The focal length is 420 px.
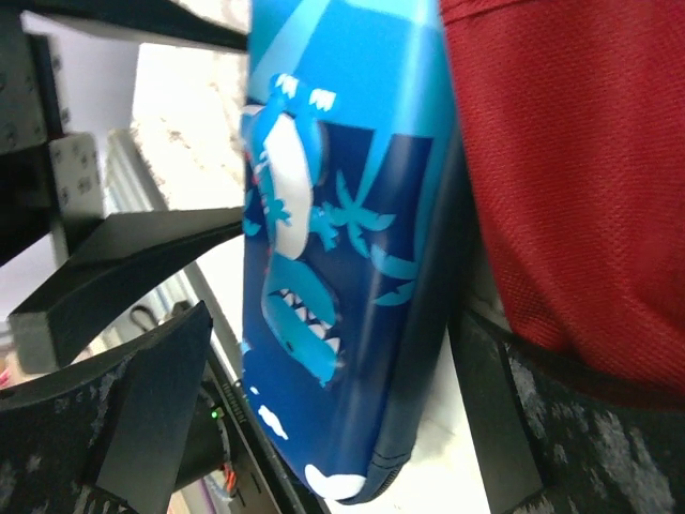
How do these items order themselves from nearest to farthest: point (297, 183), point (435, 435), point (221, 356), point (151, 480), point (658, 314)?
point (658, 314) < point (151, 480) < point (297, 183) < point (435, 435) < point (221, 356)

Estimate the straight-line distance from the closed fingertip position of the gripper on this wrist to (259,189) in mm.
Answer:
51

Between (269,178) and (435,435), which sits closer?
(269,178)

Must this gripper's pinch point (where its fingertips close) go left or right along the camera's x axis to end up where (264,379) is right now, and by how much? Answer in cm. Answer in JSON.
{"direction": "left", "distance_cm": 2.9}

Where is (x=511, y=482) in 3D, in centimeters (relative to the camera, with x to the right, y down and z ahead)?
(3.8, 5.1, 9.5)

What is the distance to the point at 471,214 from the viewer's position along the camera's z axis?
121mm

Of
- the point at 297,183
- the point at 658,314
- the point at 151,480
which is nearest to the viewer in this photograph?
the point at 658,314

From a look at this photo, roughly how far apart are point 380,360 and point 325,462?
0.173 feet

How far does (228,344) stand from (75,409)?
247 mm

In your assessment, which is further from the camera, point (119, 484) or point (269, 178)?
point (269, 178)

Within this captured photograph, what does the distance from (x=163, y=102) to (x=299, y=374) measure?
24.5cm

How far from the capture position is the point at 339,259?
129 mm

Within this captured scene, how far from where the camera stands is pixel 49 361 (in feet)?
0.374

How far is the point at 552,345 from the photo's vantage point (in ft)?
0.312

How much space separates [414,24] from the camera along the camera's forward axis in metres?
0.096

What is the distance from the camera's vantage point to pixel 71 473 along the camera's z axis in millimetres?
74

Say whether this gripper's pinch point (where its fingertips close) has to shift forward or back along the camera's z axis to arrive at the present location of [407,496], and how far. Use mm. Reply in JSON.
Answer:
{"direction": "forward", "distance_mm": 46}

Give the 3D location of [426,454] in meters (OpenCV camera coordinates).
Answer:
(0.035, 0.084, 0.179)

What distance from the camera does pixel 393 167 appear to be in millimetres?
109

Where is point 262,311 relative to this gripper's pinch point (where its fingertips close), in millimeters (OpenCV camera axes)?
(-27, 1, 20)

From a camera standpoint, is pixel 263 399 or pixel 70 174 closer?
pixel 70 174

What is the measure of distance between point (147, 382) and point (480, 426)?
89 mm

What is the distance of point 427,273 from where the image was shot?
12.1 cm

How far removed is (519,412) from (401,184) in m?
0.060

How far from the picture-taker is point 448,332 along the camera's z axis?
15.0cm

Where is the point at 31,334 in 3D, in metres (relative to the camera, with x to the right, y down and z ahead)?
(-0.084, 0.020, 0.111)

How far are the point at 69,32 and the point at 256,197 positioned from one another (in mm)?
288
